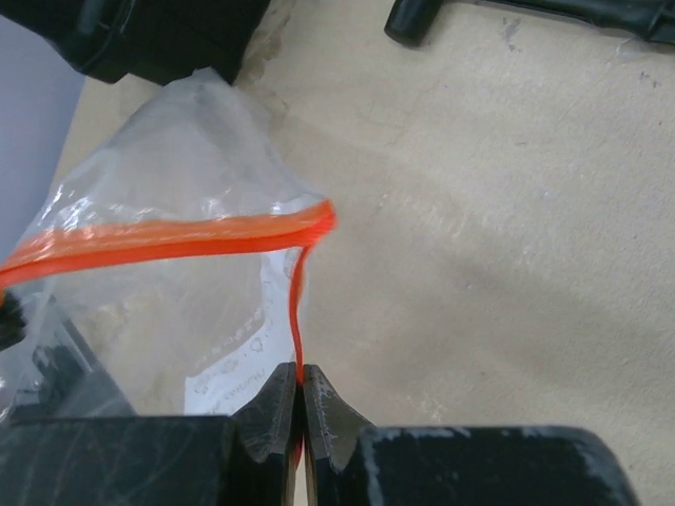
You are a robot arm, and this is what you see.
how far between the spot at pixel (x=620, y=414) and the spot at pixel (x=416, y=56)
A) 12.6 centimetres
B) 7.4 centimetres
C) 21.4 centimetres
C)
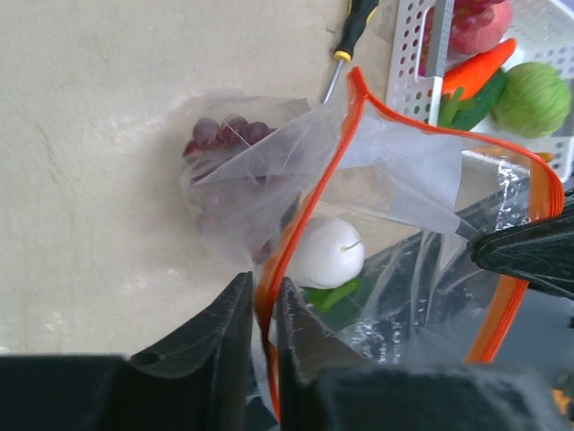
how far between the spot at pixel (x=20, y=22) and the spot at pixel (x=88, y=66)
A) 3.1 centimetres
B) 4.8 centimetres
B)
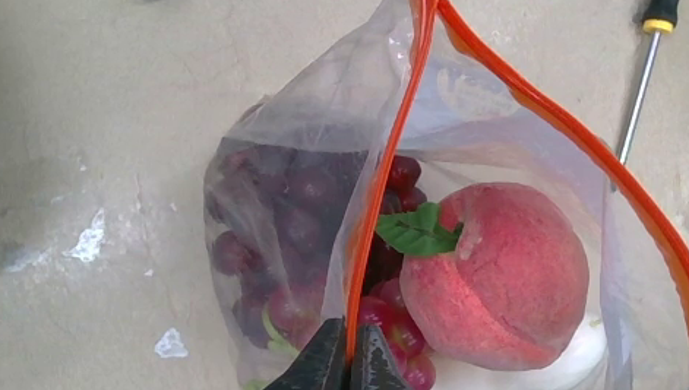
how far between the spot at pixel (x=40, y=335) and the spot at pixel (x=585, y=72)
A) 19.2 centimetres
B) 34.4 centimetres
B)
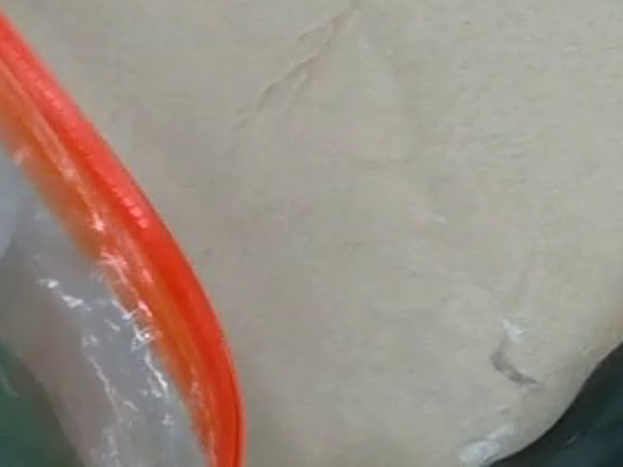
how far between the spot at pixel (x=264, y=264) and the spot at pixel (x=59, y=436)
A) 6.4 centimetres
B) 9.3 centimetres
A)
